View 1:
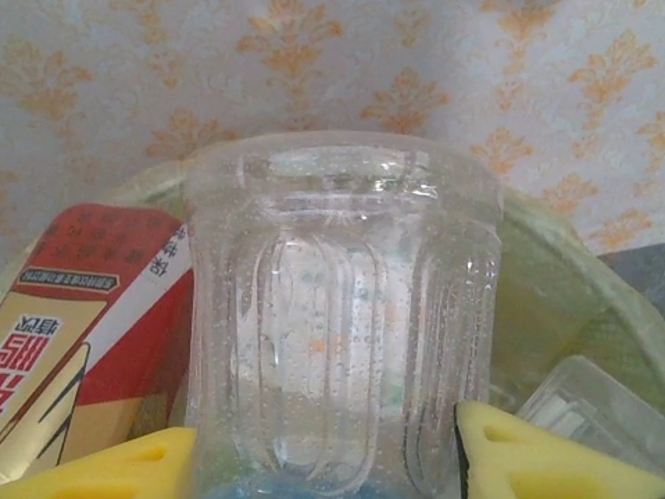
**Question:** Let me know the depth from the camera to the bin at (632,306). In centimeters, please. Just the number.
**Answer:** 19.1

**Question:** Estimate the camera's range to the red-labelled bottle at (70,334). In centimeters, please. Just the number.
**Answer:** 16.1

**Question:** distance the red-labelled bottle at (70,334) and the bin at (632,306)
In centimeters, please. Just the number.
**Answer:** 18.4

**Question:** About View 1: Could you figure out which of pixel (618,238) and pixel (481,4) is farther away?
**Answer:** pixel (618,238)

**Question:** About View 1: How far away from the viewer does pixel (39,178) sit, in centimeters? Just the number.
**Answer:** 34.6

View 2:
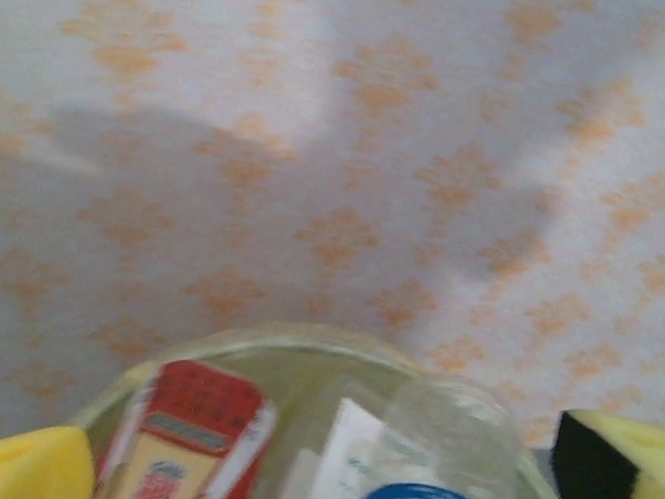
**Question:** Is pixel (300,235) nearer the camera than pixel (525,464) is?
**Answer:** No

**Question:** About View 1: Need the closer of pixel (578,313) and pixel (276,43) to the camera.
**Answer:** pixel (578,313)

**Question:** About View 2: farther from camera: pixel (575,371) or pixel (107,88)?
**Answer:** pixel (575,371)

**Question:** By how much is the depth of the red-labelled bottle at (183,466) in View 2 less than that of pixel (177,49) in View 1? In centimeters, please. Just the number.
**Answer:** 8.0

